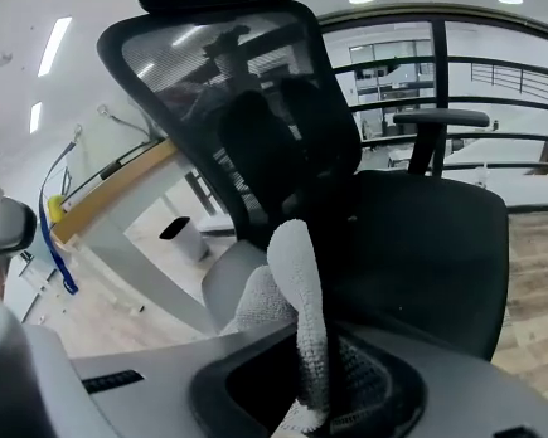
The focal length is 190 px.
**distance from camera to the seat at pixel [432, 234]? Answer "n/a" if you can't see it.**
30.4 centimeters

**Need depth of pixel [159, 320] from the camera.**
107.9 centimeters

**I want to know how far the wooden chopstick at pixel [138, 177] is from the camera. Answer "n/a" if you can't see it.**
n/a

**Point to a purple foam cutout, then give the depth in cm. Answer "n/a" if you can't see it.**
n/a

